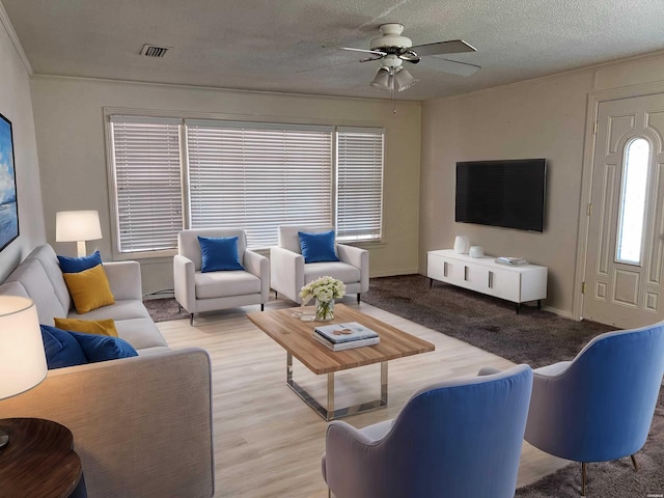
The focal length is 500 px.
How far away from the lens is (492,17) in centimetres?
331

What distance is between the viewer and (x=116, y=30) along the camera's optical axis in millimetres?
3604

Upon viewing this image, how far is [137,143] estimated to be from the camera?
18.8 ft

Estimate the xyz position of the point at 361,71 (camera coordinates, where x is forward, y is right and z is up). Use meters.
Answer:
(5.00, 0.29, 1.77)

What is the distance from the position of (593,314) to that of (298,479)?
3.86 metres

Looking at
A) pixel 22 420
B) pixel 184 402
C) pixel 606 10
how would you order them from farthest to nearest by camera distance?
pixel 606 10 > pixel 184 402 > pixel 22 420

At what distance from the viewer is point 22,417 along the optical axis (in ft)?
6.11

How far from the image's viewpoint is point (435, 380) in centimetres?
371

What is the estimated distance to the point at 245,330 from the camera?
482 cm

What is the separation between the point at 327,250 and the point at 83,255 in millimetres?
2625

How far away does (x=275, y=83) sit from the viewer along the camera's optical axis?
18.7 ft

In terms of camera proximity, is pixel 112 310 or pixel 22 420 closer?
pixel 22 420

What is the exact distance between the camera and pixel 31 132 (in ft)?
16.2

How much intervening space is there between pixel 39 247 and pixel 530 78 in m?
5.08

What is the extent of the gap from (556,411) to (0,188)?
326 cm

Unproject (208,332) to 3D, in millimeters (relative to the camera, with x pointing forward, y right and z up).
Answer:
(4773, -1180, -795)

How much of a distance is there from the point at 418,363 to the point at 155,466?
2364mm

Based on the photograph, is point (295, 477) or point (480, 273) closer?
point (295, 477)

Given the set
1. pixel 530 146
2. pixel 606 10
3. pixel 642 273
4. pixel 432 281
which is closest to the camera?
pixel 606 10

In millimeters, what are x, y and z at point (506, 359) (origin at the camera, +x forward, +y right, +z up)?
(4074, 1420, -897)

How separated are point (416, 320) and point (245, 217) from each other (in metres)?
2.60

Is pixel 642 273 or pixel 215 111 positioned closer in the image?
pixel 642 273

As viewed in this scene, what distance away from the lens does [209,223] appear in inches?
246
